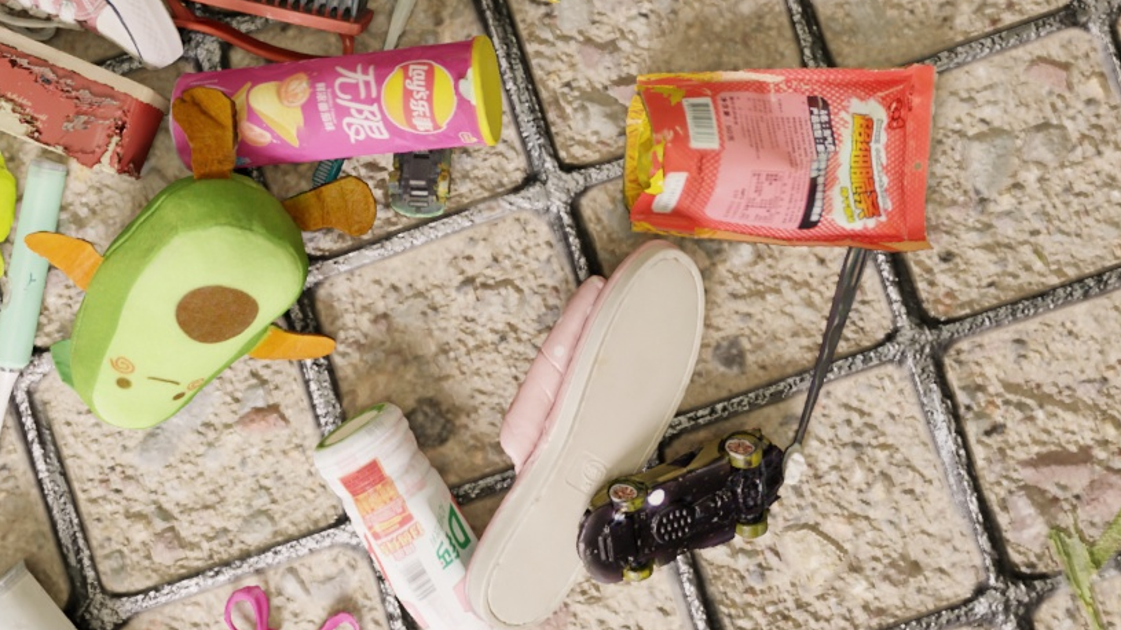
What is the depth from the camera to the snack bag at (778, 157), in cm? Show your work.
Edge pixels: (627, 147), (929, 159)
Physical size across the line of sight ≈ 20.4 cm
Size in pixels = √((929 − 627)² + (159 − 147)²) = 302 px
Focal length ≈ 1260 px
Depth = focal length × physical size / size in pixels = 1260 × 20.4 / 302 = 85.1 cm
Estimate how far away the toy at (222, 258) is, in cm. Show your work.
Edge pixels: (98, 418), (358, 177)
Physical size across the line of sight ≈ 23.2 cm
Size in pixels = √((358 − 98)² + (418 − 177)²) = 355 px
Depth = focal length × physical size / size in pixels = 1260 × 23.2 / 355 = 82.3 cm
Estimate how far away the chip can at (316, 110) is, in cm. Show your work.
Edge pixels: (171, 106), (497, 64)
Physical size across the line of sight ≈ 21.7 cm
Size in pixels = √((497 − 171)² + (106 − 64)²) = 329 px
Depth = focal length × physical size / size in pixels = 1260 × 21.7 / 329 = 83.1 cm
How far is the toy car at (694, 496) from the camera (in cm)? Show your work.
Edge pixels: (577, 547), (784, 469)
Physical size across the line of sight ≈ 14.6 cm
Size in pixels = √((784 − 577)² + (547 − 469)²) = 221 px
Depth = focal length × physical size / size in pixels = 1260 × 14.6 / 221 = 83.2 cm
